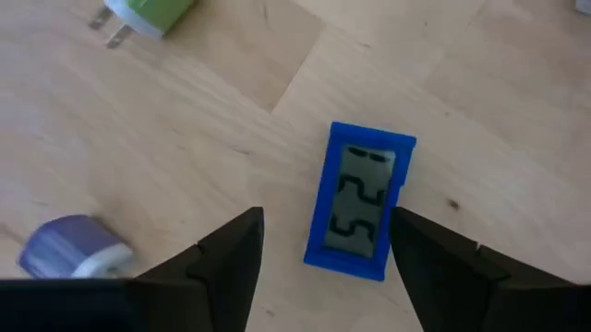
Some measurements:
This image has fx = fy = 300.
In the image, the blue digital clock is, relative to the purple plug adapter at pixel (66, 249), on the right.
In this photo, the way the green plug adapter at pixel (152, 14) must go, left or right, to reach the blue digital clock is right.
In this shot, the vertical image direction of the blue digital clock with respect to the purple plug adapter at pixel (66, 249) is up.
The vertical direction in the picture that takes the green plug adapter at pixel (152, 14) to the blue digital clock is down.
